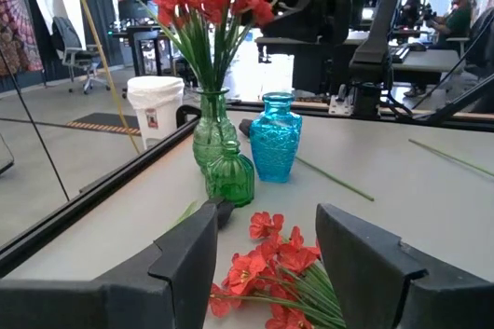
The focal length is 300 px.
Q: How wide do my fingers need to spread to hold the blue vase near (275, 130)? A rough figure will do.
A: 3 in.
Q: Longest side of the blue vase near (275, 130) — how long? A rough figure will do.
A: 5 in.
